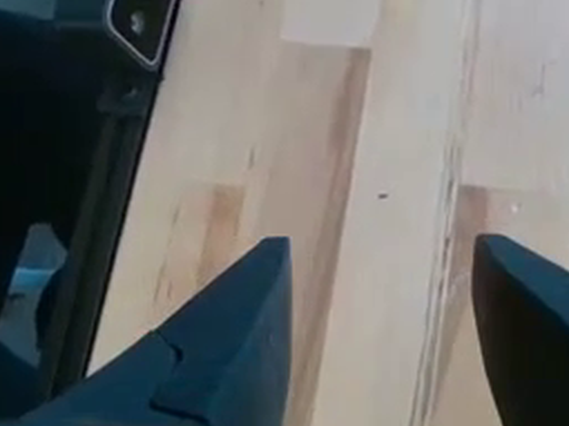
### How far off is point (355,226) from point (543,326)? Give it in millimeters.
Around 213 mm, point to point.

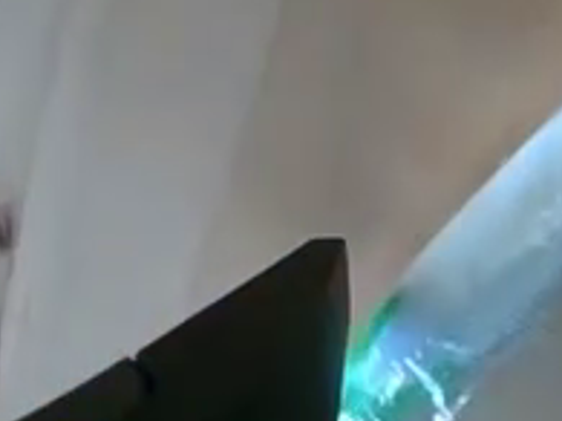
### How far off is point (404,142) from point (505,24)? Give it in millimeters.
Around 17 mm, point to point.

